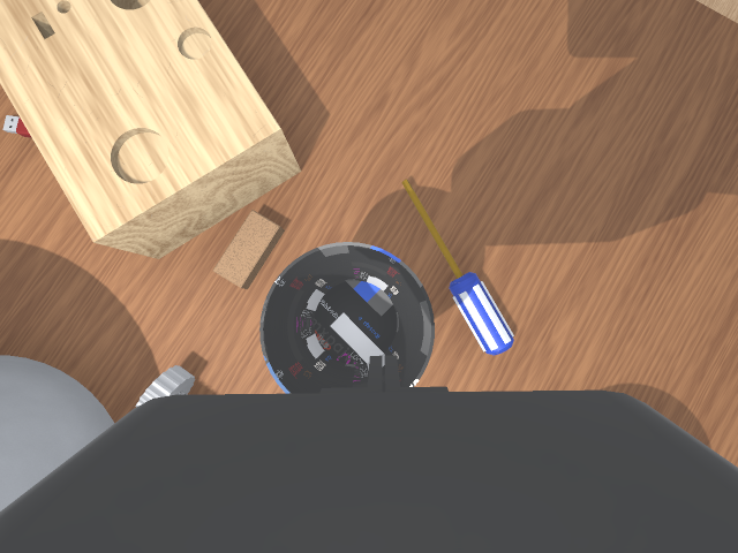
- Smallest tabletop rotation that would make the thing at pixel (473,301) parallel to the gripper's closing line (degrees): 62
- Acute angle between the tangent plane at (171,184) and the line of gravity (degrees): 89
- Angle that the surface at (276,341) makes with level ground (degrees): 87
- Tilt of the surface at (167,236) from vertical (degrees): 0
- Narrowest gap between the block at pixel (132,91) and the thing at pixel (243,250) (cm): 1.2
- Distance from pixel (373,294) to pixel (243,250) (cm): 9.9
